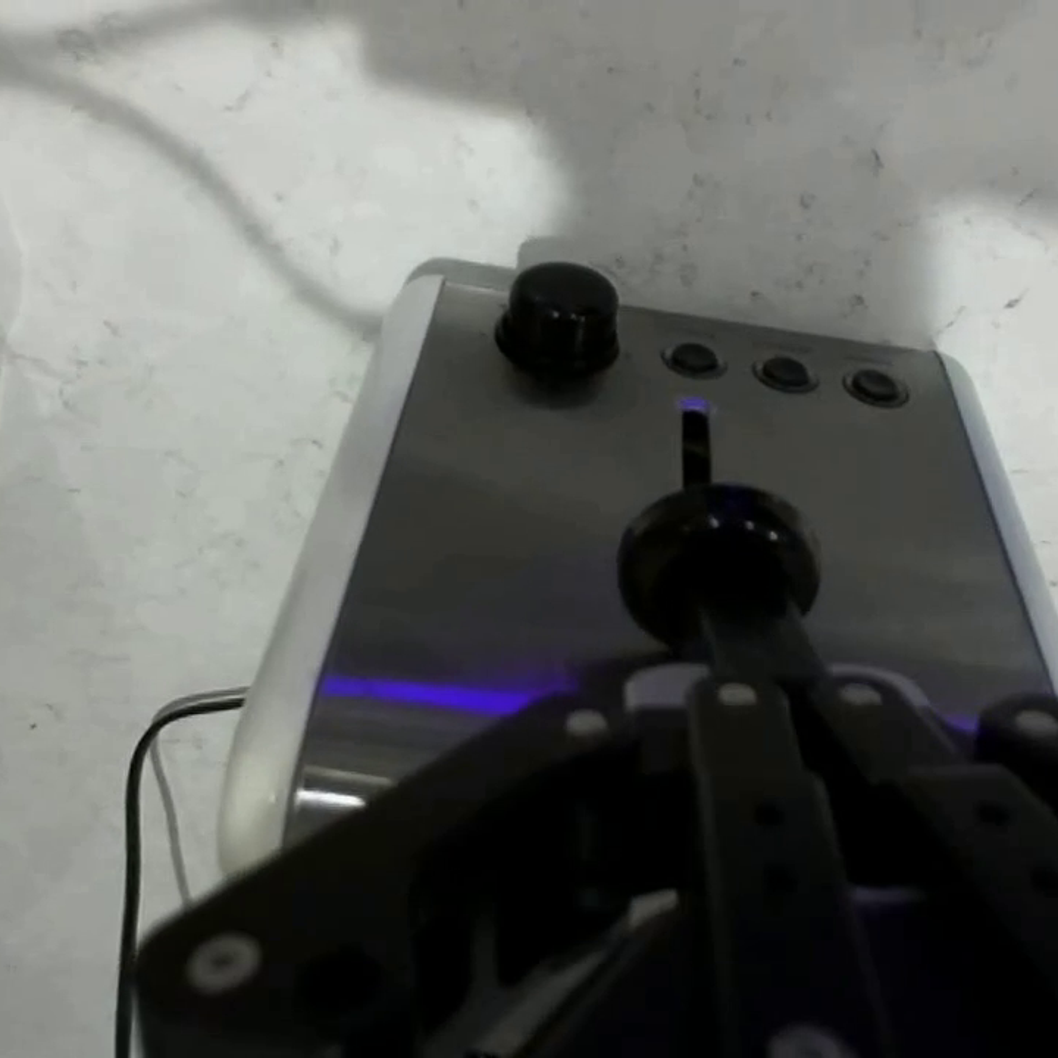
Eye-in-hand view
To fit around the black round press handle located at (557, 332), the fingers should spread 3 centimeters.
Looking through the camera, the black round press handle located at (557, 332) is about 24 centimeters away.
